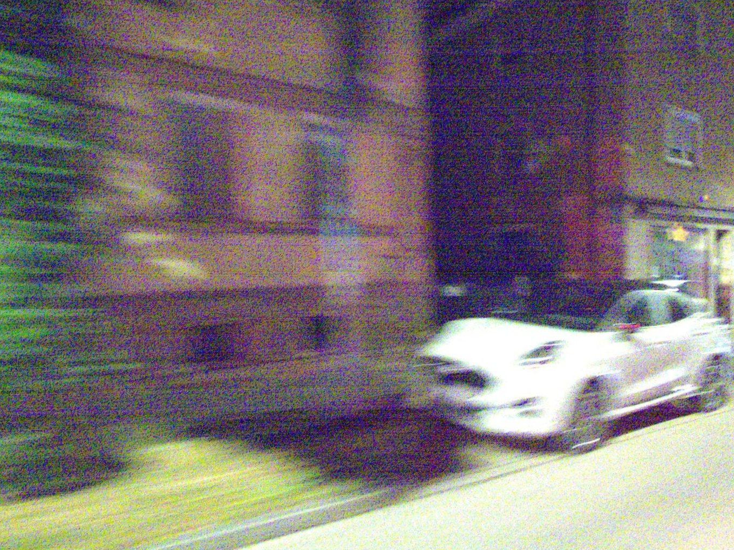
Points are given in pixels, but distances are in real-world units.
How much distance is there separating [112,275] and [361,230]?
334cm

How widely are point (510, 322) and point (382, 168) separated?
12.4 feet

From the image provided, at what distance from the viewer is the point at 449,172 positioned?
17.1m

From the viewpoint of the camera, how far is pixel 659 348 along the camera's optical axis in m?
5.29

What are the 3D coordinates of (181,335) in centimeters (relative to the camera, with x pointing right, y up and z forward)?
(-225, -72, 680)

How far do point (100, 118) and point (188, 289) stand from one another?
137 inches

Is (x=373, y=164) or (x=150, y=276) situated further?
(x=373, y=164)

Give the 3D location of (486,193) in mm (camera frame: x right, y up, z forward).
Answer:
(3552, 2347, 15689)

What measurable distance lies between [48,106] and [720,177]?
15.8 metres

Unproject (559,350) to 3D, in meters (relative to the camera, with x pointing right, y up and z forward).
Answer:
(1.68, -0.63, 4.51)

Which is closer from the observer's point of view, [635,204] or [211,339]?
[211,339]

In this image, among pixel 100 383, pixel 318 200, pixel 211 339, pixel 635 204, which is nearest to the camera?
pixel 100 383

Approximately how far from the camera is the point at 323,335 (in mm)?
8024

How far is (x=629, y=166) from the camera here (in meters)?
11.7

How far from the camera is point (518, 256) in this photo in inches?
577

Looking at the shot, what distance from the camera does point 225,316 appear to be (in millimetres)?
7064

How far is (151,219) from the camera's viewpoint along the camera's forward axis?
21.8ft

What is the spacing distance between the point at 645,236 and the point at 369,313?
7.73m

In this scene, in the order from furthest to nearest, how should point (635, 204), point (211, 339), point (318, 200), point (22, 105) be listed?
point (635, 204), point (318, 200), point (211, 339), point (22, 105)

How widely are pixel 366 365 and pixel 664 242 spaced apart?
965cm

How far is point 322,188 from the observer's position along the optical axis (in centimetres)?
791

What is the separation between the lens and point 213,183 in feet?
23.5

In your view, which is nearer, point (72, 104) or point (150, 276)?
point (72, 104)
